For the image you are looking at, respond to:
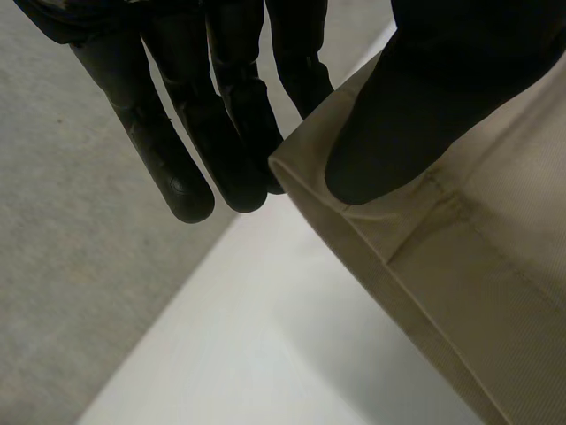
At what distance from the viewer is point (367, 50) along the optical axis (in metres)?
0.752

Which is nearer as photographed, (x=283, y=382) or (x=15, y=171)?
(x=283, y=382)

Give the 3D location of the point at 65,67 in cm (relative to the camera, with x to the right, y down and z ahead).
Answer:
(-33.7, -22.7, 52.9)

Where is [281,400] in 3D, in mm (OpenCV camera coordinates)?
(-2, 161, 300)

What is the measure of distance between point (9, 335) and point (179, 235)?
30.1cm

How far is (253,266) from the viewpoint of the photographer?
1.558ft

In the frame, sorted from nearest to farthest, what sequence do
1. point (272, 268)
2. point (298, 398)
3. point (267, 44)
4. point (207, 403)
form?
point (298, 398) < point (207, 403) < point (272, 268) < point (267, 44)

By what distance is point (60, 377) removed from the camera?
584 millimetres

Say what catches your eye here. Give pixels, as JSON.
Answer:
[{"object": "hem", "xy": [354, 217]}]

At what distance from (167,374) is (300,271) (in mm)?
230

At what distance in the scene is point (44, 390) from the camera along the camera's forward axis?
1.887 ft

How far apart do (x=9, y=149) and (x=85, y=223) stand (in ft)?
0.491

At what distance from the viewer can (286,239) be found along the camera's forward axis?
46.2cm

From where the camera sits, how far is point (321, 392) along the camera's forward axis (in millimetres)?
279

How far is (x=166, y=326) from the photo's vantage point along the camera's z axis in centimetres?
54.5

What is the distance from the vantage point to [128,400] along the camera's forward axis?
479mm

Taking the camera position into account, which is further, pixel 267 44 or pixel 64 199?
pixel 267 44

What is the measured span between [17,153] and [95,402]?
1.330ft
